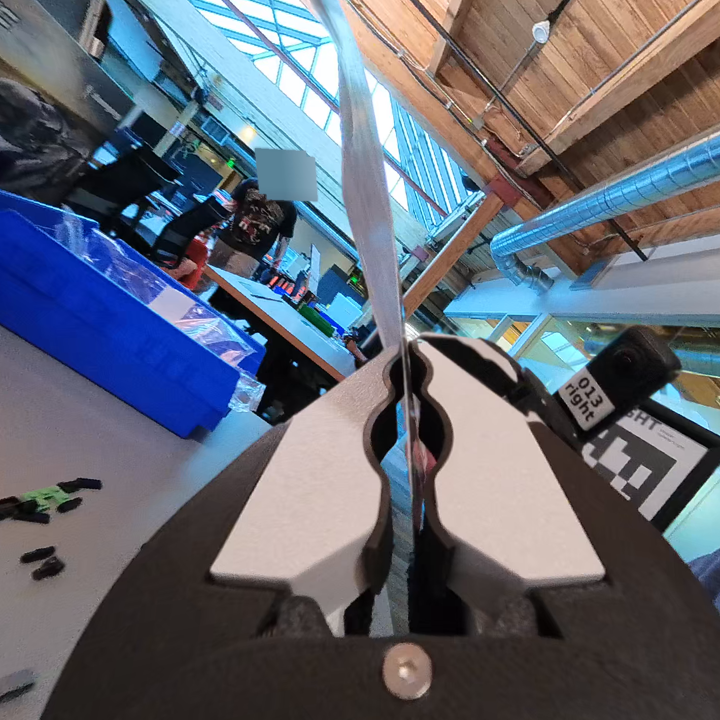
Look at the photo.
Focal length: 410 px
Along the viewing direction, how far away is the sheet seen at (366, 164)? 3.7 inches.
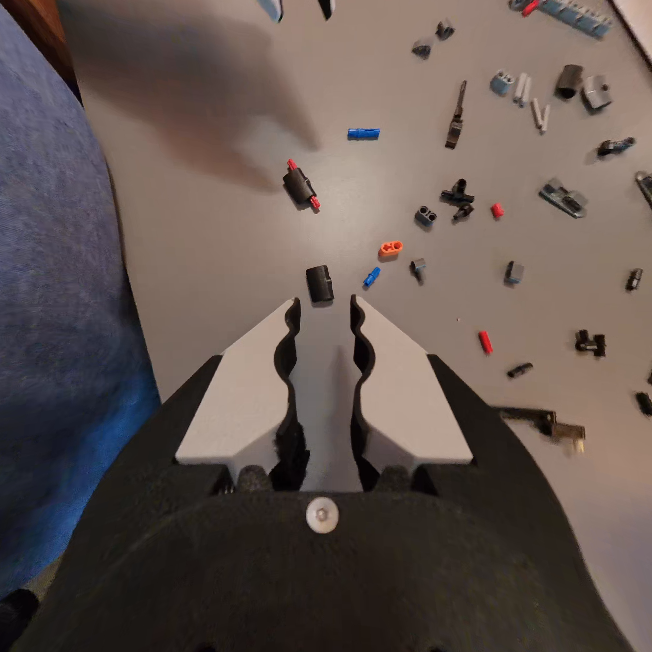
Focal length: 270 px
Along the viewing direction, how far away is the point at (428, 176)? 8.2 inches.
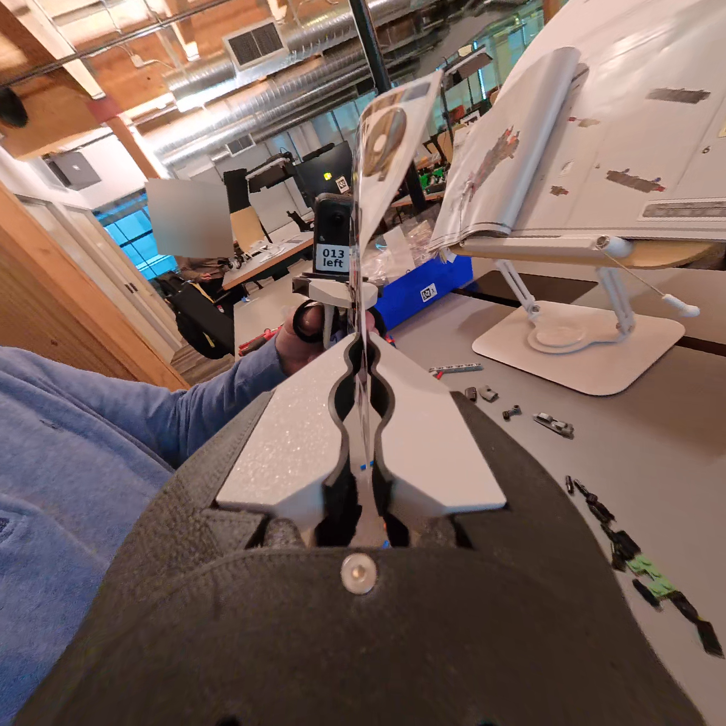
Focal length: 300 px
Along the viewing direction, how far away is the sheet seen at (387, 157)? 4.6 inches.
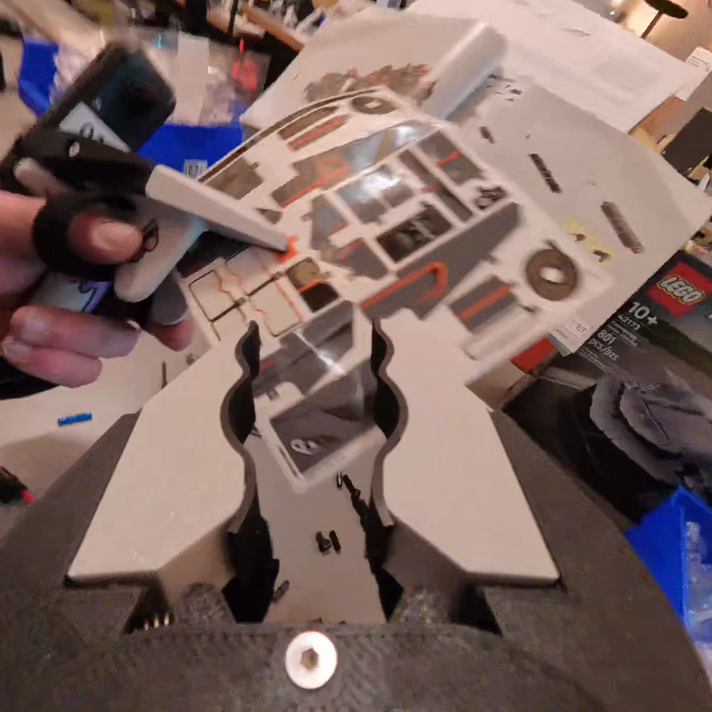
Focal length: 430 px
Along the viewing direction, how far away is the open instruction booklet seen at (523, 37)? 19.5 inches.
